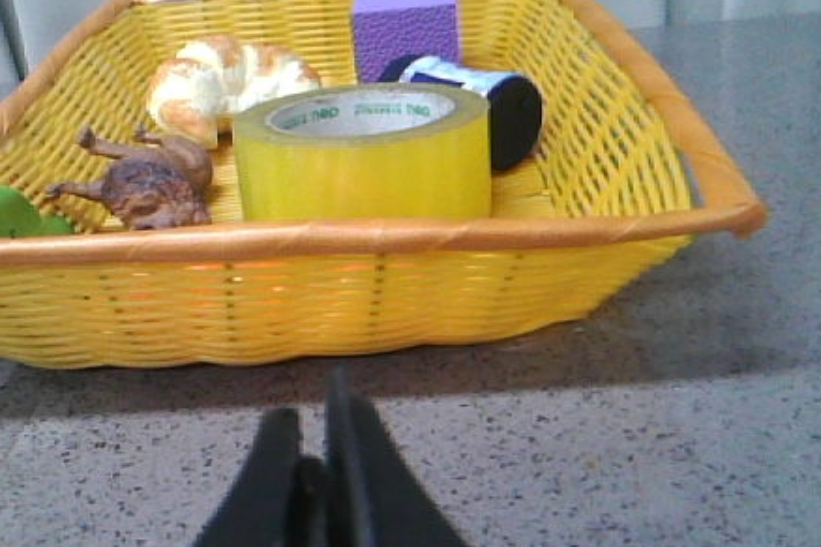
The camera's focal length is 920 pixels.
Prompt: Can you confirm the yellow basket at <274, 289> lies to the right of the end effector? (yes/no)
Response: no

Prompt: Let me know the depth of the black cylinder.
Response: I'd estimate 44 centimetres.

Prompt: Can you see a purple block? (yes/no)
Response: yes

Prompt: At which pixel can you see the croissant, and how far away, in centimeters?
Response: <225, 79>, 52 centimetres

